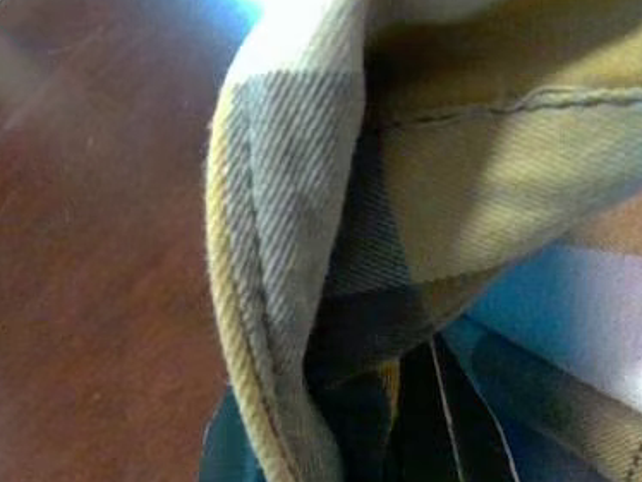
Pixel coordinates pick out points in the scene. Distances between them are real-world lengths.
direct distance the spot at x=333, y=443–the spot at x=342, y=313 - 1.2 centimetres
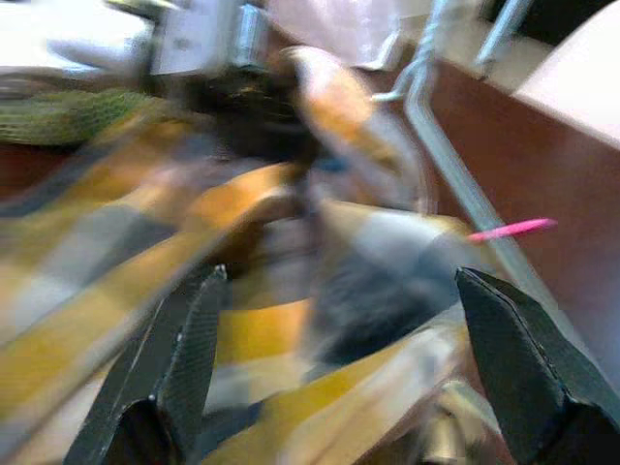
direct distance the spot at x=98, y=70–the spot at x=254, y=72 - 10.0 centimetres
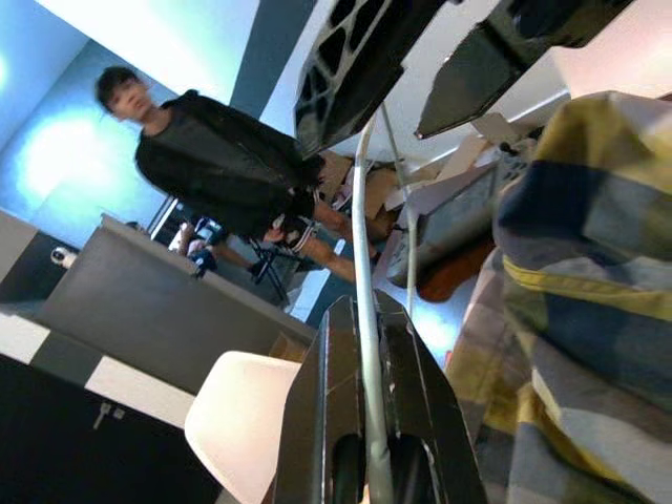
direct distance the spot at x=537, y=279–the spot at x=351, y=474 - 19.2 centimetres
